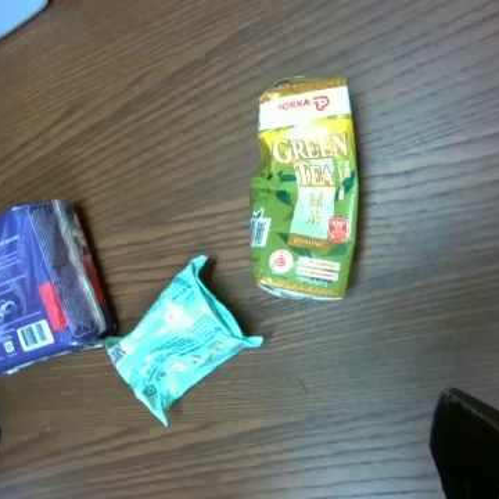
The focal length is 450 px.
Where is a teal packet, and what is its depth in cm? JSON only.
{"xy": [186, 337], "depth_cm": 32.3}
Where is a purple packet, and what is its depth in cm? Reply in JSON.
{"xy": [17, 269], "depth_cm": 34.6}
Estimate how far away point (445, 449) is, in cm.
8.9
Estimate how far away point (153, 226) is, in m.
0.365
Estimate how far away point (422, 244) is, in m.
0.284
